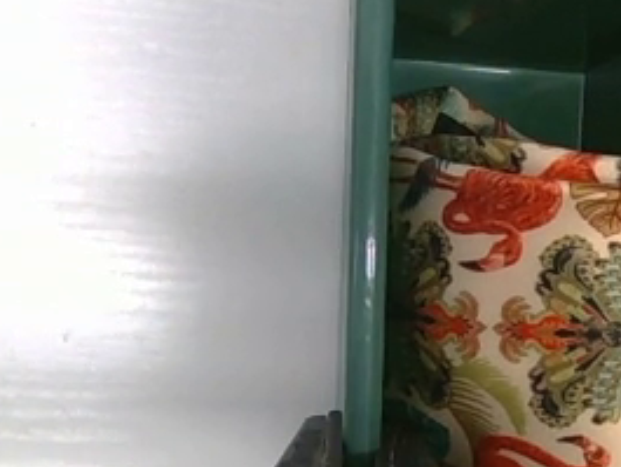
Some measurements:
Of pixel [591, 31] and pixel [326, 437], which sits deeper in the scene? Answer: pixel [591, 31]
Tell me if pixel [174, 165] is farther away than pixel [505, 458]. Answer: Yes
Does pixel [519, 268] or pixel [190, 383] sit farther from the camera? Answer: pixel [190, 383]
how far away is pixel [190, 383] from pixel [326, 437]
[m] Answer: 0.084
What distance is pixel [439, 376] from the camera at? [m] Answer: 0.135
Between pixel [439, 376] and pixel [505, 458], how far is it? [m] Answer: 0.016
